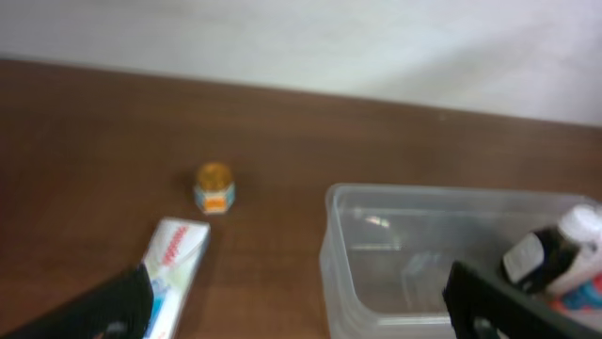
Lining my fingers up with the small jar at (213, 187) takes a sideways move of 99 mm left.
Lining my fingers up with the container at (404, 229) takes a sideways move of 116 mm right.
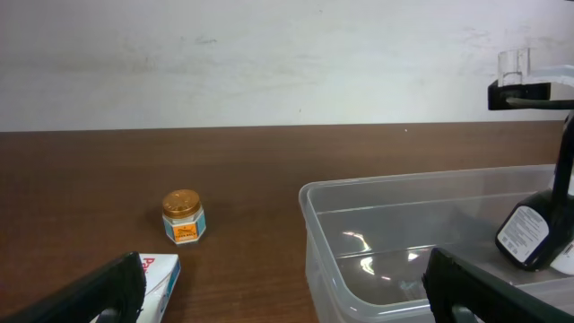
Lining my fingers up with the small jar takes a sideways move of 109 mm left.
Lining my fingers up with the container at (379, 219) takes a sideways move of 93 mm right.
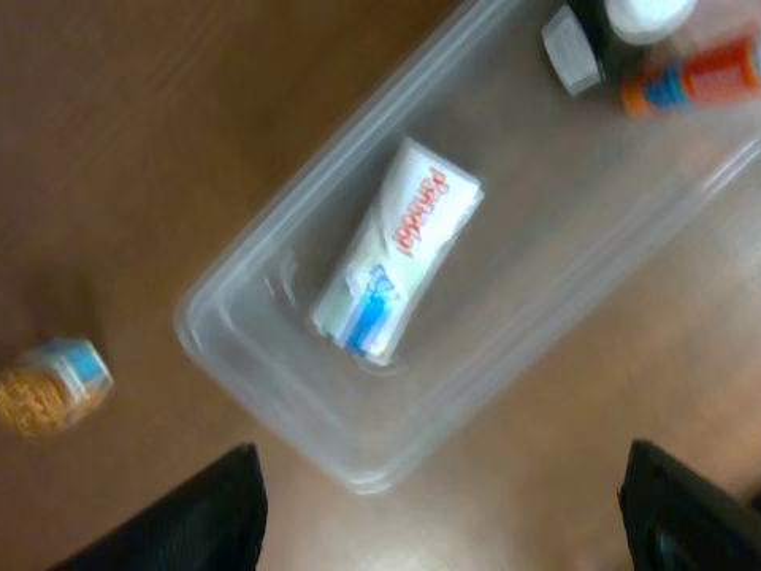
Lining my fingers up with the container at (600, 180) takes a sideways move of 96 mm right.
Lining my fingers up with the gold-lidded jar takes a sideways move of 233 mm left.
